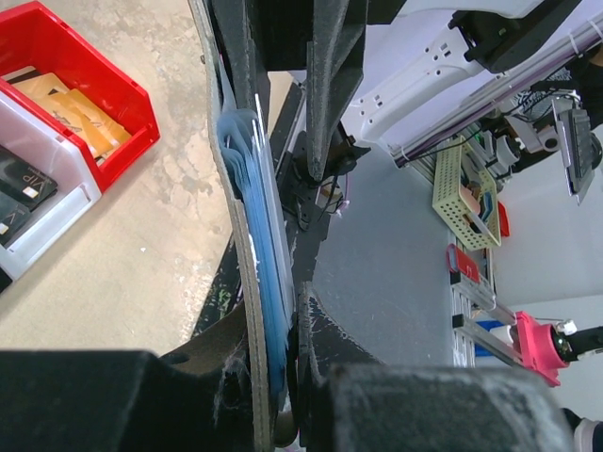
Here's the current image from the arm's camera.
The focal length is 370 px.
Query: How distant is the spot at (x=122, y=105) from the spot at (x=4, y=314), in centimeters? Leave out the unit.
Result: 26.6
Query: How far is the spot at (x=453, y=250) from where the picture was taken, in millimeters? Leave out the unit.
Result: 920
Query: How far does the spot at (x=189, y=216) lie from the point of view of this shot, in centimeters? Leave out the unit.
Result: 50.2
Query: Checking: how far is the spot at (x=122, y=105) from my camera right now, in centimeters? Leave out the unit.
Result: 45.5
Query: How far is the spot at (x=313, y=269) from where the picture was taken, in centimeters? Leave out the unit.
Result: 60.5
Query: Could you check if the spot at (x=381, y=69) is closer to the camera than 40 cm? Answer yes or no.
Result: no
